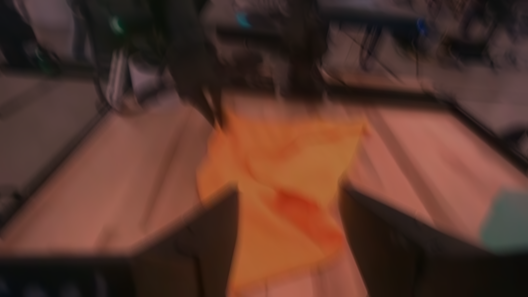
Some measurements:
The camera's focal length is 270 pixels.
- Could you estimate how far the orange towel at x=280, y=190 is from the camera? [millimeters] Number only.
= 345
